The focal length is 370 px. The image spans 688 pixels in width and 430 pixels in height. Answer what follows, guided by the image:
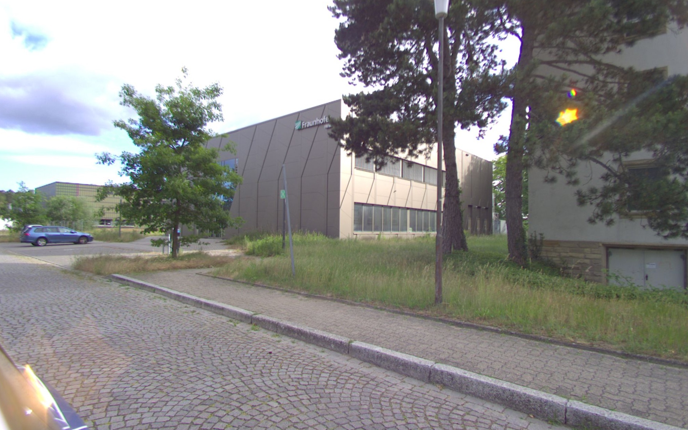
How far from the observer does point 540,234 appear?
16801 millimetres

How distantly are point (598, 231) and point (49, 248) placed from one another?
33.0 m

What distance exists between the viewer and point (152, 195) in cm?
1440

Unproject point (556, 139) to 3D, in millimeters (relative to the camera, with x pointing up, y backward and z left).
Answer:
(1590, -7966, -4596)

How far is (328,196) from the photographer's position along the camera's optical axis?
25666 mm

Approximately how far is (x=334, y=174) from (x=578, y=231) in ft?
48.2

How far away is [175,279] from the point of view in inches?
384

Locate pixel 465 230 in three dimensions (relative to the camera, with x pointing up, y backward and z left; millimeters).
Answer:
(-652, -16467, -5435)

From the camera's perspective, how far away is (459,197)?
46.4ft

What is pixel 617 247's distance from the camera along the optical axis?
15237mm

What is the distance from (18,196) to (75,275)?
110 feet

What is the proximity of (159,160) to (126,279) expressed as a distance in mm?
4263

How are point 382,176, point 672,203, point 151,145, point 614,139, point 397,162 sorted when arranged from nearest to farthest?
point 614,139 < point 672,203 < point 397,162 < point 151,145 < point 382,176

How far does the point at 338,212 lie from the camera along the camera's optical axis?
25.0 meters

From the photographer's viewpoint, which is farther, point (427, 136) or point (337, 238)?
point (337, 238)

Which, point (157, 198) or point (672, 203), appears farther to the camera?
point (157, 198)

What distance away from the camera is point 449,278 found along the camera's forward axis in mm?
9038

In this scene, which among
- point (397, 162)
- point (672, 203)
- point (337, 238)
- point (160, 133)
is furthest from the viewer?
point (337, 238)

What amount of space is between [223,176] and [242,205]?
18.2 m

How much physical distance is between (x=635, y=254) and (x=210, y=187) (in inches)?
663

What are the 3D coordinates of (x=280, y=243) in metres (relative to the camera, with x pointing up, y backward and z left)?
(-1.51, -19.65, 3.41)

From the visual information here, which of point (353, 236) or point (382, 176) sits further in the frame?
point (382, 176)

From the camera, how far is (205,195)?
13.4 m
